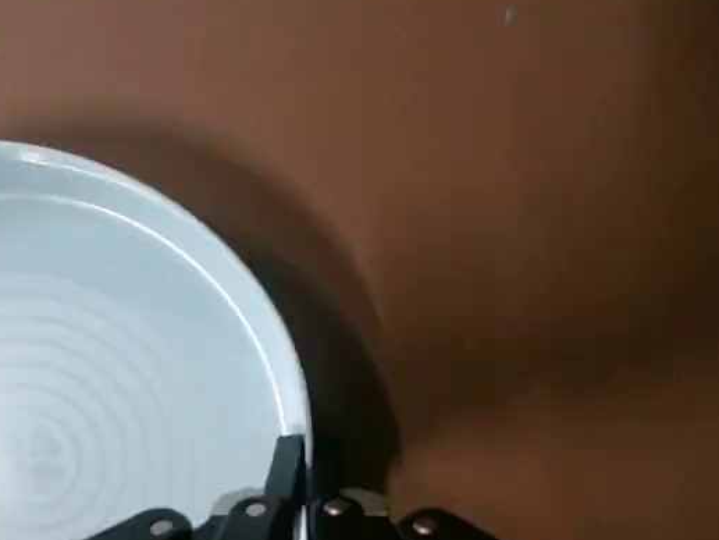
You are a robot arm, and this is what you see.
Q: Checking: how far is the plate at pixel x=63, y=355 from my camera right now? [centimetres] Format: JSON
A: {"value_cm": 15.6}
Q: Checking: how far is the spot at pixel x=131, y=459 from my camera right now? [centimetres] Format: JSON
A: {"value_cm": 15.9}
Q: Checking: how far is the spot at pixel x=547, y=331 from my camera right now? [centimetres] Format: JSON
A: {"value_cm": 15.8}
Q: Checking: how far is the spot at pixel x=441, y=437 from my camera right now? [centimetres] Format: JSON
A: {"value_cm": 16.1}
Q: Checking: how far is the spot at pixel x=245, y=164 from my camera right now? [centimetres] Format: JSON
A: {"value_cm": 15.1}
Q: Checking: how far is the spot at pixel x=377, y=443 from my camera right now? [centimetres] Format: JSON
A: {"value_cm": 16.1}
